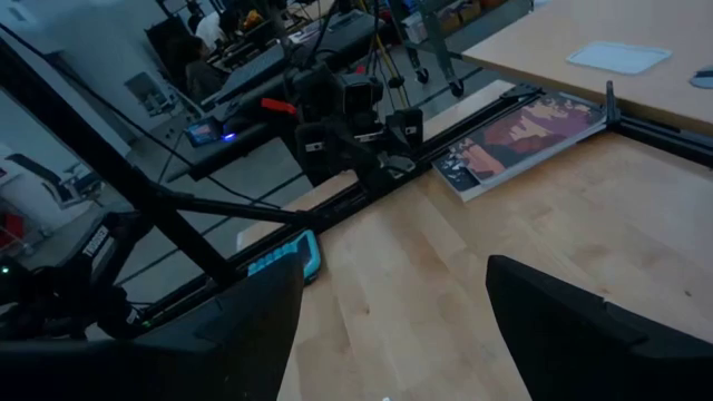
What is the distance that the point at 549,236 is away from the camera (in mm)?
498

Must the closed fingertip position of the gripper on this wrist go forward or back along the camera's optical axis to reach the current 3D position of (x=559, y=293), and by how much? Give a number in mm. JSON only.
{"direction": "back", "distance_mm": 33}

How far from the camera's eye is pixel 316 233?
74.7 centimetres

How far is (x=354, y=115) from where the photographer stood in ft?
1.739

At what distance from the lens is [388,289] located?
21.96 inches

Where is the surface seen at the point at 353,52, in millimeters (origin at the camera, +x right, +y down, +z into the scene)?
(-15, -429, 1037)

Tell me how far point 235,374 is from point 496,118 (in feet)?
2.550

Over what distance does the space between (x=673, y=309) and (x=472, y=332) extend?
0.206m

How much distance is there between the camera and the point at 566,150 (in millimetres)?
603

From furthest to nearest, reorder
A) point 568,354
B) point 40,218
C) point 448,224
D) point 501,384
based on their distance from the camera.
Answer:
1. point 40,218
2. point 448,224
3. point 501,384
4. point 568,354

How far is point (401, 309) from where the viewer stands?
1.705 feet

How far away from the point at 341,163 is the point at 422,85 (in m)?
2.806

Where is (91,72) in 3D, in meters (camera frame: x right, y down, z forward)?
(-3.560, -1.725, 4.775)

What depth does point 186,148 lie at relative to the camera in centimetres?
121.8

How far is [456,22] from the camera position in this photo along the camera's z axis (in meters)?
2.570

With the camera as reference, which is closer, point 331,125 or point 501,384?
point 501,384

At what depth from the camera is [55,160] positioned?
4.314 metres

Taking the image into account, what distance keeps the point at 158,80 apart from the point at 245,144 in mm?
4858

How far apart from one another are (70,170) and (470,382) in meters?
5.186

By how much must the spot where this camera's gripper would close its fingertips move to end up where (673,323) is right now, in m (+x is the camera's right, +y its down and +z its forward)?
(0.306, 0.104, 0.252)

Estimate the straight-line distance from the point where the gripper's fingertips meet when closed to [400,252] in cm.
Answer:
50.4

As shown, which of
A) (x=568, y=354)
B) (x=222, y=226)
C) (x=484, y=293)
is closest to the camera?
(x=568, y=354)

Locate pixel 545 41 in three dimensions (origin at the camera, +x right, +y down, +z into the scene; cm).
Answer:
(49.3, -42.4, 94.9)

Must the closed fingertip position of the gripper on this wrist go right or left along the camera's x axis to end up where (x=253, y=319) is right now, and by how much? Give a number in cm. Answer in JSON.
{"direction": "left", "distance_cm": 3.1}

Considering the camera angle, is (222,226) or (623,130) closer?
(623,130)

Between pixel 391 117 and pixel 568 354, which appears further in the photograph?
pixel 391 117
